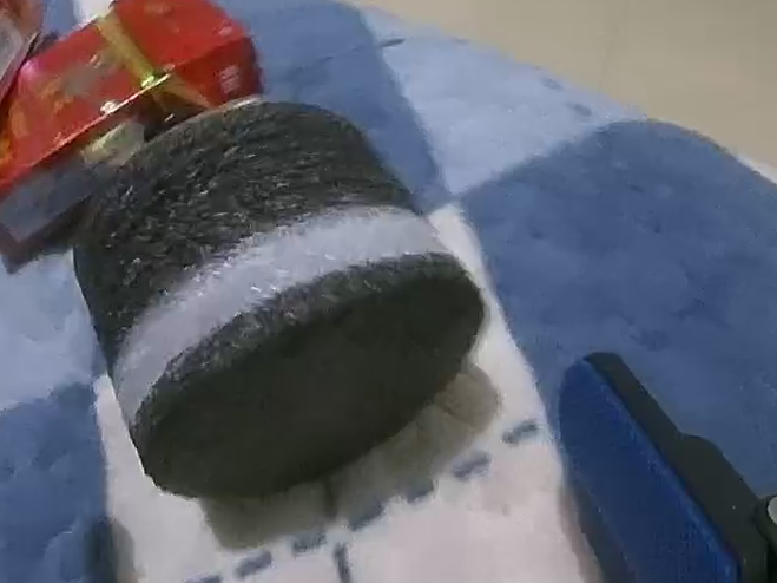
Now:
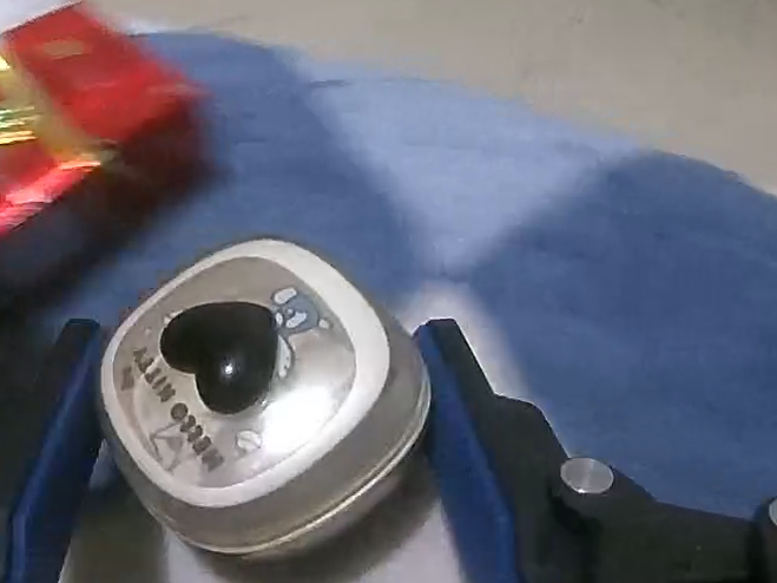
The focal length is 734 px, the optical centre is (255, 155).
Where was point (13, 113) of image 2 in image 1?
moved
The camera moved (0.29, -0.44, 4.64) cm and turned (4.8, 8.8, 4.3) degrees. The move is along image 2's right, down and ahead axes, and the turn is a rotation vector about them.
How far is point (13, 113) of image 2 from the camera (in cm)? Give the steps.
Match in image 1: it moved, so can't triangulate
Depth ≈ 16.8 cm
